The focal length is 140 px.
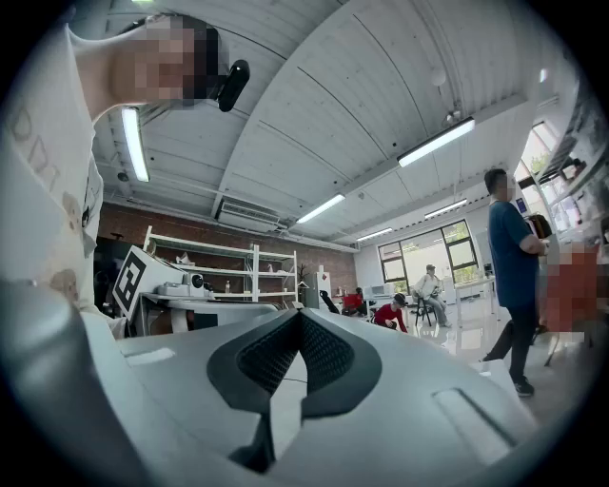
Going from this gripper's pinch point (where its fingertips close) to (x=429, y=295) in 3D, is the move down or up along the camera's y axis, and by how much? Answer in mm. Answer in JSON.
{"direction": "down", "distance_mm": 1121}

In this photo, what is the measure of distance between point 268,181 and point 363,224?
123.47 inches

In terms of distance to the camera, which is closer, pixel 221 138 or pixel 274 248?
pixel 221 138

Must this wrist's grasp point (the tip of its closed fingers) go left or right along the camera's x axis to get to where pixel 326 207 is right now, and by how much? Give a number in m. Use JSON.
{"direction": "right", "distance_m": 0.472}

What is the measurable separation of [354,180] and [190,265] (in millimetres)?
3262

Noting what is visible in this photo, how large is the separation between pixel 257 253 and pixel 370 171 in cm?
260.6

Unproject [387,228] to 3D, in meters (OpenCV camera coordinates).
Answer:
(2.526, -0.321, 3.853)

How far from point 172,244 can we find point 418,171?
15.731 ft

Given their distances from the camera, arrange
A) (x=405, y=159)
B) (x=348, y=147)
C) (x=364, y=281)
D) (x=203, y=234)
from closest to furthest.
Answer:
(x=405, y=159), (x=348, y=147), (x=203, y=234), (x=364, y=281)

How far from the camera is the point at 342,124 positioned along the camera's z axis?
144.3cm

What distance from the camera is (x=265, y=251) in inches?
147.95

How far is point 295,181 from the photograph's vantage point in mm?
2465

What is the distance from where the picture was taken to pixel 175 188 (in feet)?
7.24

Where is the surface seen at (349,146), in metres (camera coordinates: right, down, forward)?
(0.678, -1.310, 1.773)

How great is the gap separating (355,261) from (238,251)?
533.3 centimetres

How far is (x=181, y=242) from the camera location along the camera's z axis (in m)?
2.05

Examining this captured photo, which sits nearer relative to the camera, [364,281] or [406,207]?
[406,207]

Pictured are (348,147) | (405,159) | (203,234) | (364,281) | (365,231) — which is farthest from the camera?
(364,281)

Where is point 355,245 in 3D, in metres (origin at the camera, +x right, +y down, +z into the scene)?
(2.406, 0.277, 6.212)

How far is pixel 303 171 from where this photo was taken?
224.5 centimetres

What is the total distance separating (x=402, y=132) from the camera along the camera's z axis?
1447mm

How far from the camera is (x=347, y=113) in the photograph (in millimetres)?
1303

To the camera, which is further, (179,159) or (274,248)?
(274,248)

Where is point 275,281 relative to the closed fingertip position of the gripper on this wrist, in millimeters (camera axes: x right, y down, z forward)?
(-678, 1034, 3557)

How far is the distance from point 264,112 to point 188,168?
1.56 metres

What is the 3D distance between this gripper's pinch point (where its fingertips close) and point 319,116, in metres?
1.95

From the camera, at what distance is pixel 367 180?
217.2 centimetres
